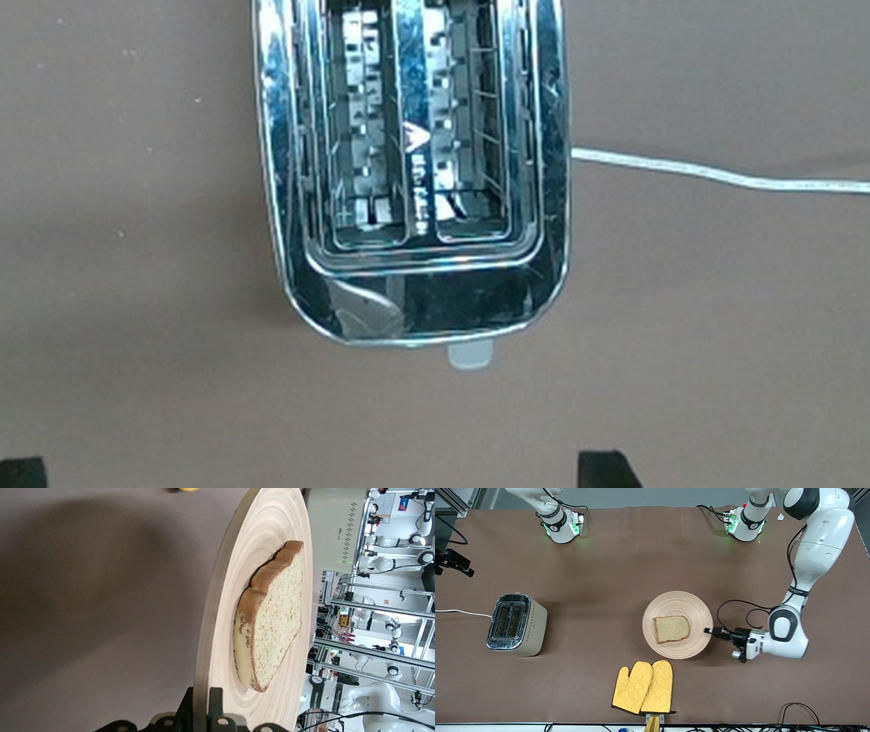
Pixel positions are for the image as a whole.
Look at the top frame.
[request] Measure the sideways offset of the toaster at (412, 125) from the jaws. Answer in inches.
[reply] right: 1.3 inches
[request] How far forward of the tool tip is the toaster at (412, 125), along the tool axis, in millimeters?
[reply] 285 millimeters
